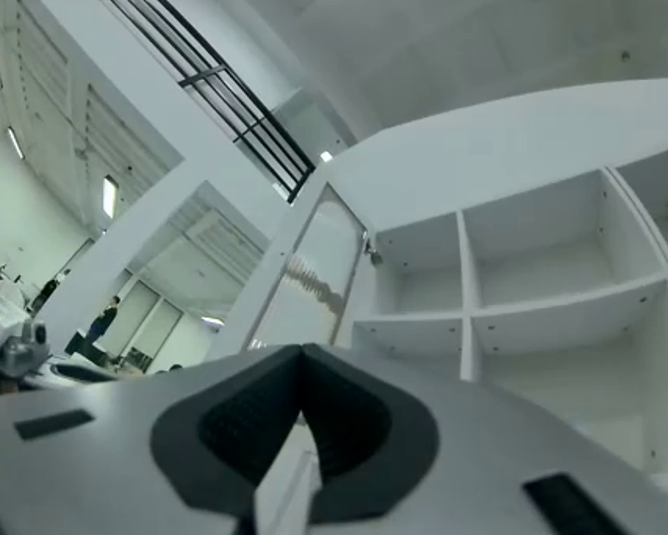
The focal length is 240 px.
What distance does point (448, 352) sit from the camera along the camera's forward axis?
613 millimetres

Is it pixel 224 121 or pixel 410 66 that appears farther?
pixel 410 66

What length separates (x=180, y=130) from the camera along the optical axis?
1.308 metres

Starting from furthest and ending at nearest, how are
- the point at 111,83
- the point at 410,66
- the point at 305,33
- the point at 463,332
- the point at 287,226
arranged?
the point at 410,66, the point at 305,33, the point at 111,83, the point at 287,226, the point at 463,332

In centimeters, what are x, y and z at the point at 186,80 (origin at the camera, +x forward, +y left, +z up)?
(145.6, 130.1, 166.2)

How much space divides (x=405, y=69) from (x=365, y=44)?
0.868m

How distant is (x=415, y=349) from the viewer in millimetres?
648

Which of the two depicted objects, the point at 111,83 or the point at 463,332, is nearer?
the point at 463,332

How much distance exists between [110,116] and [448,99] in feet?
17.190

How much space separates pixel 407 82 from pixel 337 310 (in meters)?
4.771

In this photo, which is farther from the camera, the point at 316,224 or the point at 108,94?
the point at 108,94

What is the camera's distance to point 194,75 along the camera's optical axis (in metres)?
1.523

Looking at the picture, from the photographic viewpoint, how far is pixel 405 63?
3.240m

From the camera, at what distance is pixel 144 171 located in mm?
1939

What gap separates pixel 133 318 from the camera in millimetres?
5103

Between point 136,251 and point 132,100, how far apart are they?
1.081 meters

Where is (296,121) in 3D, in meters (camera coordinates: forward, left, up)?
(4.056, 0.690, 2.882)

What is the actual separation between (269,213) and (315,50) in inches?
134.48

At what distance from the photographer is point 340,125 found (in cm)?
347.6

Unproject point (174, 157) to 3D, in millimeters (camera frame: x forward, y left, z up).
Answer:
(1370, 1171, 789)

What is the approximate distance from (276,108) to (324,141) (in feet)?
6.961

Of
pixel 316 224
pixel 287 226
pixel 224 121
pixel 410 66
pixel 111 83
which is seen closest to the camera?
pixel 287 226

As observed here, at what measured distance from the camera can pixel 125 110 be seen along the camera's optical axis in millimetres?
1079
